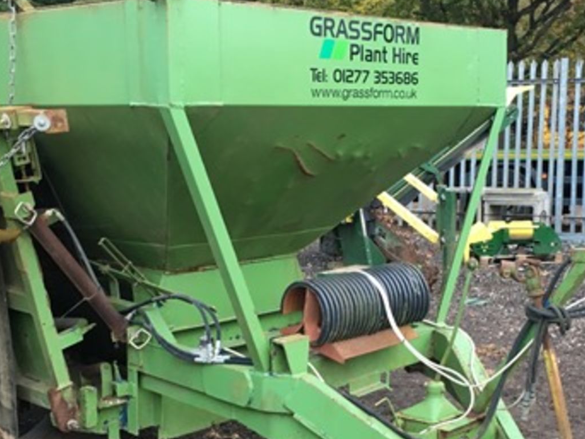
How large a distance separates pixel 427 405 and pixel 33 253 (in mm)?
1550

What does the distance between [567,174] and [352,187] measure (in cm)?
800

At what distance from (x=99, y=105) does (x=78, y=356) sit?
144 cm

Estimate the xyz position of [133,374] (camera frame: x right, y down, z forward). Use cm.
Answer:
(-63, 61, 383)

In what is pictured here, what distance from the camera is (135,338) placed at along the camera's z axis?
380 cm

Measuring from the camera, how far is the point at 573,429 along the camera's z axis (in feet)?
15.7

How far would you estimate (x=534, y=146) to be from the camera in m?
11.8

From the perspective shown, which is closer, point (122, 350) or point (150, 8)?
point (150, 8)

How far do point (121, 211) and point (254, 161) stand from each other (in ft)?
1.82

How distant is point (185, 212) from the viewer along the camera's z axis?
360 cm

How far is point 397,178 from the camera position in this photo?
4.49 m

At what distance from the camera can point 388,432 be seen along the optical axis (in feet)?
10.4

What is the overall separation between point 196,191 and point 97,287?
754 mm

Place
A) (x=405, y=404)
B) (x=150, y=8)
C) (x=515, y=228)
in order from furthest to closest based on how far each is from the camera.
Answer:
(x=515, y=228), (x=405, y=404), (x=150, y=8)

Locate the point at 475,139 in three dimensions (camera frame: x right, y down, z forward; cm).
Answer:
(93, -41, 498)

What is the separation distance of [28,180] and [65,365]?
2.39ft

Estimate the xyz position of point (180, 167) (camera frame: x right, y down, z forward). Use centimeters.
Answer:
(-37, -17, 324)

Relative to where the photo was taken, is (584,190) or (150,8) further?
(584,190)

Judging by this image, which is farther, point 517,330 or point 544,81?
point 544,81

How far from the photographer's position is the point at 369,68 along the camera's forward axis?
365cm

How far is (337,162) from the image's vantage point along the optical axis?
3.91 m

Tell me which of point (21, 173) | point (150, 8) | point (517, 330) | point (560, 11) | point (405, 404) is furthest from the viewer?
point (560, 11)

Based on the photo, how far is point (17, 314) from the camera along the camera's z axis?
3889mm
